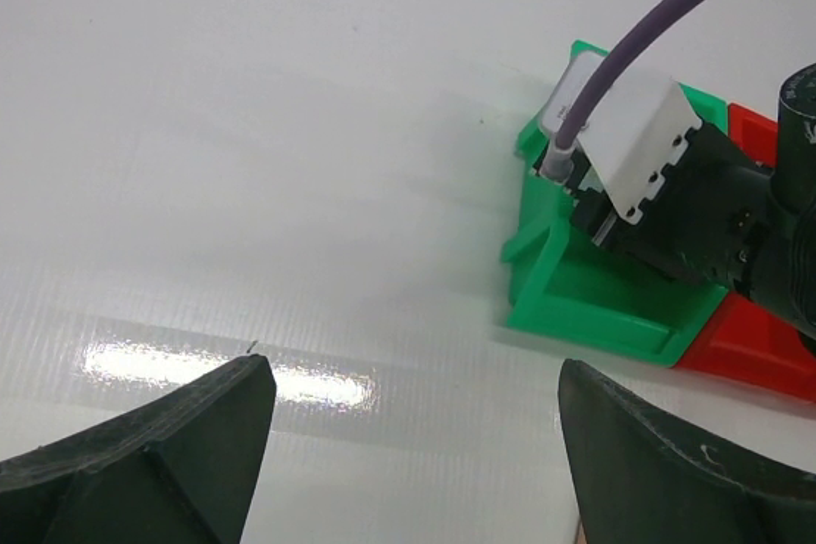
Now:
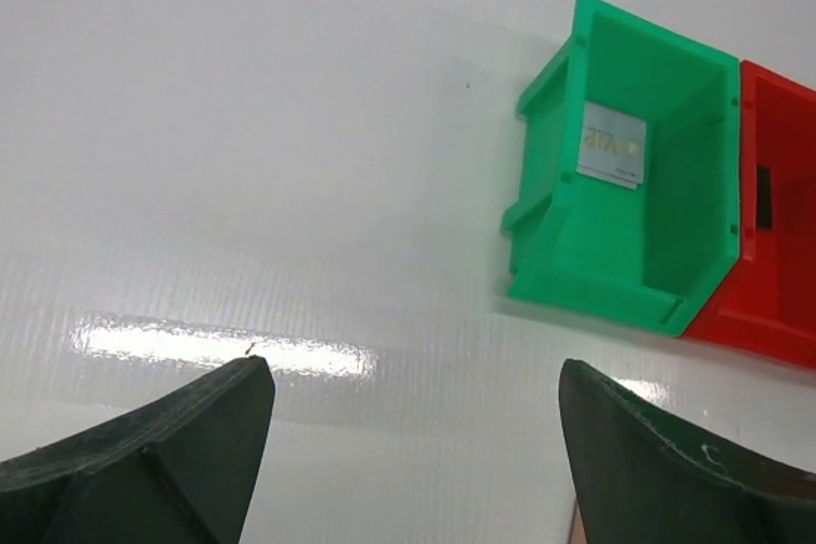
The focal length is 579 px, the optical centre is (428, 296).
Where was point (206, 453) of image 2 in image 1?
on the gripper
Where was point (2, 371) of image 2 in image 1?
[28, 384]
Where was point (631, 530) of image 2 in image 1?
on the gripper
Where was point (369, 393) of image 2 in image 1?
[374, 410]
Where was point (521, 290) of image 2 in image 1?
[520, 319]
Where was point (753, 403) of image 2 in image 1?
[746, 431]
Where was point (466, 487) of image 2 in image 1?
[468, 506]
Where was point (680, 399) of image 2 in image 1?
hidden
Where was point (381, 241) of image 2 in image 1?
[389, 269]
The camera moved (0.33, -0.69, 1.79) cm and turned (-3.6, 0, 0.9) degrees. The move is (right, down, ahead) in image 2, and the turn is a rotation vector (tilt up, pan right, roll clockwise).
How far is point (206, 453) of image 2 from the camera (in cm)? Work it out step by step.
Match in image 1: it moves with the camera, so can't triangulate
Depth by eye ~ 10.6 cm
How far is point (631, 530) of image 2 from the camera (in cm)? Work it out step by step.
Match in image 1: it moves with the camera, so can't triangulate
Depth by eye ~ 9.1 cm
